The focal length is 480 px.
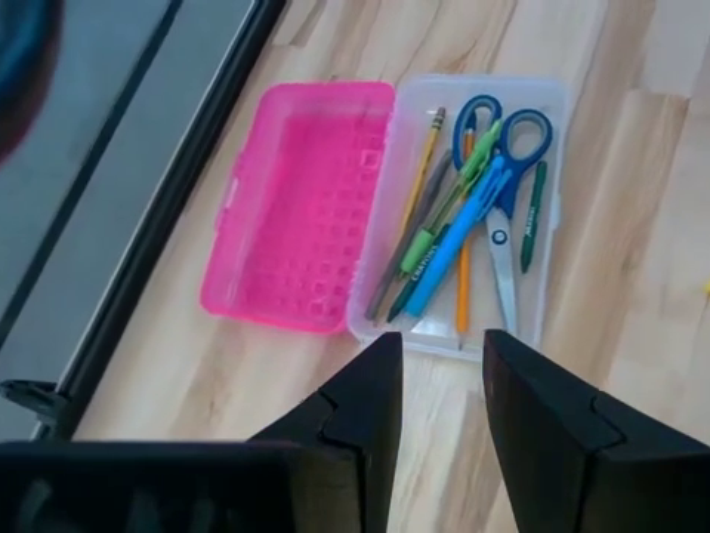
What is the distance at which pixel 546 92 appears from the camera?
0.35 metres

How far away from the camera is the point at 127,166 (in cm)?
179.7

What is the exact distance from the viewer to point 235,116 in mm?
495

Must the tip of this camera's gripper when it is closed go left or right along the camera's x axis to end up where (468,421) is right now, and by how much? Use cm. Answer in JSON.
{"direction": "right", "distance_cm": 5.8}

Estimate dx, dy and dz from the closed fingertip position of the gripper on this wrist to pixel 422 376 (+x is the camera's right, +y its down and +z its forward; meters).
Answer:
(0.029, 0.061, 0.240)

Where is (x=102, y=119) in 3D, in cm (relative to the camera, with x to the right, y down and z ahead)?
(-96.0, -56.3, 192.9)

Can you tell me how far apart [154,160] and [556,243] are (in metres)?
1.69

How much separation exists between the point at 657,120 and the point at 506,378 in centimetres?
34.7

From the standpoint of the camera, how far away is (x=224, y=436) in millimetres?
393

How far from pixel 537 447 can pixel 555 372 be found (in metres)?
0.01

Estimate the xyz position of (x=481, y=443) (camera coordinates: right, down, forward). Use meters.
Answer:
(0.086, 0.121, 0.319)

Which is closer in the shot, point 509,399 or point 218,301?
point 509,399

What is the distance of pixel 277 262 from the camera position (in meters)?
0.42

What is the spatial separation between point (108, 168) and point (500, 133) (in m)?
1.80

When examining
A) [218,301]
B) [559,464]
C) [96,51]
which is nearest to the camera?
[559,464]

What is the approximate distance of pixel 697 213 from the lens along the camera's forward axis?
30.9cm

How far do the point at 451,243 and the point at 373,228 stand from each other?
58 millimetres

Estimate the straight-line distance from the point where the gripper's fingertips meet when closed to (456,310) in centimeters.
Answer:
24.3

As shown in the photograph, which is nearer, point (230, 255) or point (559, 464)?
point (559, 464)

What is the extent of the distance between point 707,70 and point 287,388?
15.86 inches

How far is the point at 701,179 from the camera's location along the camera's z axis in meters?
0.31

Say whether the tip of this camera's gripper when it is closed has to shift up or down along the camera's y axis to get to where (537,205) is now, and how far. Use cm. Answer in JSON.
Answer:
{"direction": "up", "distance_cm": 6.5}

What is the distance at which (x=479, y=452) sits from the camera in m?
0.32

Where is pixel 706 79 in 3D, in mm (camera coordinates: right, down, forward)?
(262, -140, 332)

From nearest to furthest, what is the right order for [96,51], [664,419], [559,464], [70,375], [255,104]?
1. [559,464]
2. [664,419]
3. [70,375]
4. [255,104]
5. [96,51]

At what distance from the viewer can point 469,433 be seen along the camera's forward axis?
32.4cm

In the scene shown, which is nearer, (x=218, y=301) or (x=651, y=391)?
(x=651, y=391)
